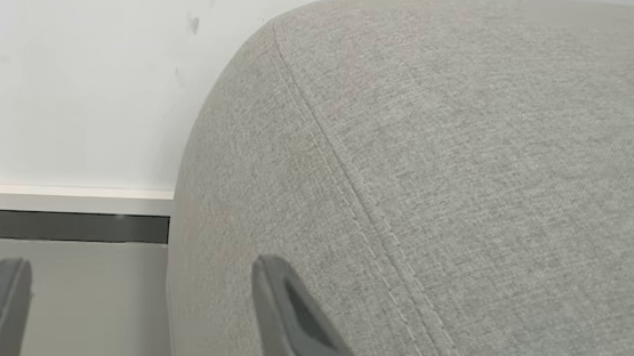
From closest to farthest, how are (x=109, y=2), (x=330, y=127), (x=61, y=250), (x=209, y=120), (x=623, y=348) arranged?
(x=623, y=348)
(x=330, y=127)
(x=209, y=120)
(x=109, y=2)
(x=61, y=250)

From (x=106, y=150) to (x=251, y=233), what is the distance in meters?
0.325

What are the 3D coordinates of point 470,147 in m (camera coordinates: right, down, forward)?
(0.050, -0.009, 0.210)

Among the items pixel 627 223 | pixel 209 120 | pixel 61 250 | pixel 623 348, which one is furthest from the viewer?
pixel 61 250

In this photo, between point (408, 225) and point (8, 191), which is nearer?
point (408, 225)

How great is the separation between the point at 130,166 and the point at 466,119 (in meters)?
0.375

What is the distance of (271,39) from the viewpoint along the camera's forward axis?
0.314 meters

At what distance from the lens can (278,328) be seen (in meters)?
0.089

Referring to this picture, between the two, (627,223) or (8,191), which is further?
(8,191)

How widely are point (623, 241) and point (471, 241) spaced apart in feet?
0.124

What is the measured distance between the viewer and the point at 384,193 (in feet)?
0.657

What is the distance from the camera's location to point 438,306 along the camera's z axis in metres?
0.163

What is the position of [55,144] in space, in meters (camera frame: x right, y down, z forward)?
(-0.240, -0.036, 0.487)

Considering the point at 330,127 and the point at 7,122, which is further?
the point at 7,122

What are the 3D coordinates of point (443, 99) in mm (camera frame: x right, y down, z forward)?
(46, -29, 235)

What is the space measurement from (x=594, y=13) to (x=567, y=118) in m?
0.142

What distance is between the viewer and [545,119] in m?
0.224

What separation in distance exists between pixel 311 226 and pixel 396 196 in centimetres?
3.1

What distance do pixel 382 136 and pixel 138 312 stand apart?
0.370 meters

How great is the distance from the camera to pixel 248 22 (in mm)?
483

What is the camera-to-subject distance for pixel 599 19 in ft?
1.069

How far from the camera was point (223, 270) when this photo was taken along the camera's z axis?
0.793ft

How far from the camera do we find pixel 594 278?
6.41 inches
